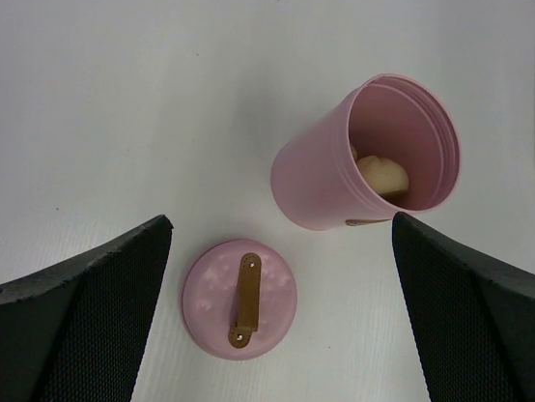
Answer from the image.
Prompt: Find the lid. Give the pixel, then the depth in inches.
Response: (239,299), 13.1 inches

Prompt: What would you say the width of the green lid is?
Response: no green lid in view

